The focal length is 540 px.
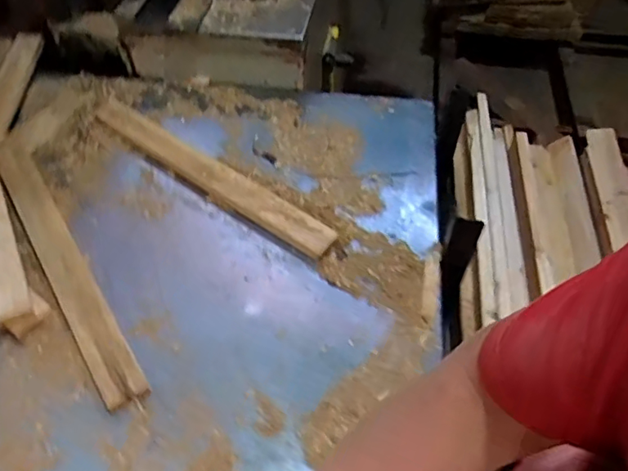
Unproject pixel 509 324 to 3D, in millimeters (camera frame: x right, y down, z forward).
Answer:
(124, 56, 343)

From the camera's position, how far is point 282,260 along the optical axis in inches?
30.63

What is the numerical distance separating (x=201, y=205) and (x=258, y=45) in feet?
1.167

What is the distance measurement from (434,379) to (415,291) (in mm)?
365

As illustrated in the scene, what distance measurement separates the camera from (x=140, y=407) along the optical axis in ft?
2.052

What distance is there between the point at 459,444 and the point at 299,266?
0.436 metres

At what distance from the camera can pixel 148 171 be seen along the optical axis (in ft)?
2.968

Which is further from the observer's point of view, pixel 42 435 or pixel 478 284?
pixel 478 284

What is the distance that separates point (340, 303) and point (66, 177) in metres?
0.513

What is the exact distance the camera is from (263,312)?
70.8 centimetres

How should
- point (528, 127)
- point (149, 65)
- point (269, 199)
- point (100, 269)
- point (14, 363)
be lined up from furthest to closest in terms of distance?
point (528, 127) → point (149, 65) → point (269, 199) → point (100, 269) → point (14, 363)

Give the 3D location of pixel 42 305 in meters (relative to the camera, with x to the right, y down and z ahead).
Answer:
(-0.352, 0.091, 0.701)

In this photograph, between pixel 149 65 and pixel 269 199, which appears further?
pixel 149 65

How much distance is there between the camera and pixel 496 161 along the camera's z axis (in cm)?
93.4

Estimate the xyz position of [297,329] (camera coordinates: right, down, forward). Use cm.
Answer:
(-2.1, 12.0, 69.0)

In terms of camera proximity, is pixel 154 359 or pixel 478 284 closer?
pixel 154 359

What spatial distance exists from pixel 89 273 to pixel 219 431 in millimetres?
298

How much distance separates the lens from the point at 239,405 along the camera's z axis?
63.0 centimetres

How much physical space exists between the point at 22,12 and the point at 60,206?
0.945 metres

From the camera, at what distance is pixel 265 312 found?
708mm

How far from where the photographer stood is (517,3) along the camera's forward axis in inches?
95.17

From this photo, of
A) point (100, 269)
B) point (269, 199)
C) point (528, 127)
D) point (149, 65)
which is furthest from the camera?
point (528, 127)

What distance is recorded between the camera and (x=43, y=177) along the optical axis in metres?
0.882
